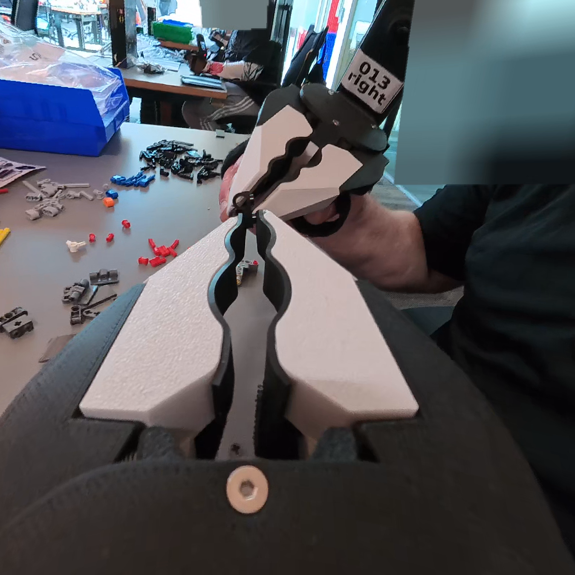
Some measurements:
How far back from the lens is the point at x=450, y=253?

Roughly 0.398 m.

How far back from the lens is the point at x=558, y=437?

Roughly 0.259 m.

How far back from the lens is the point at x=238, y=335?

Roughly 0.286 m.

How far back from the lens is the point at x=353, y=131?

Roughly 0.229 m.

How far back from the lens is the point at x=213, y=359?

Roughly 0.074 m.

How far back from the lens is the point at x=28, y=385?

Roughly 0.065 m.

